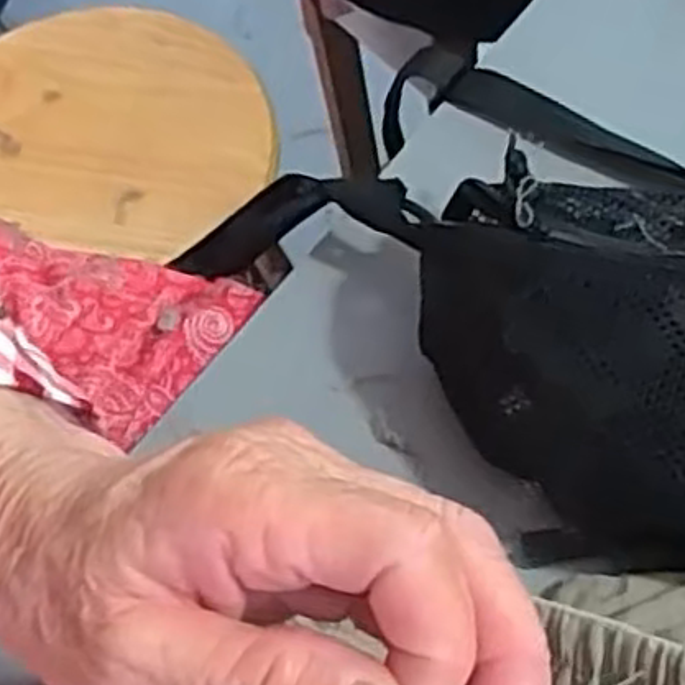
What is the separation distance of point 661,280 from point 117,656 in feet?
0.80

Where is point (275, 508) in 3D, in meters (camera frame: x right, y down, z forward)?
(-0.012, 0.030, 0.185)

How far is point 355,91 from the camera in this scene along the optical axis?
103.5 cm

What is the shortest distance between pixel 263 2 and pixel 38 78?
93.4cm

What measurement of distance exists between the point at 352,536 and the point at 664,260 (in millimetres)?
225

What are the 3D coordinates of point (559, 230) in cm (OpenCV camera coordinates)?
(8.3, -4.2, 38.7)

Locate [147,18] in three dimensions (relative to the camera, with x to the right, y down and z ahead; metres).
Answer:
(-0.147, -0.247, 0.822)

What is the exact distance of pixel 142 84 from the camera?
0.81 metres

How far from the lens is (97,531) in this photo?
0.20 meters

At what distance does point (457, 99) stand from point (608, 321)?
0.663 feet

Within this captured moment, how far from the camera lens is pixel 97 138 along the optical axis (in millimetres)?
792

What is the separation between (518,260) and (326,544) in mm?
222

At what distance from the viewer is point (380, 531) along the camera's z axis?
18.2 centimetres

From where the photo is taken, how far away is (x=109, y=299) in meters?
0.47

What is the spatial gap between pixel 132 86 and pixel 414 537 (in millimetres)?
687

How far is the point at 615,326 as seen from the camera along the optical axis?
0.36 m

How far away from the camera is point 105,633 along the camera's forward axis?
0.19 metres

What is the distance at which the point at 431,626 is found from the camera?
0.594 ft
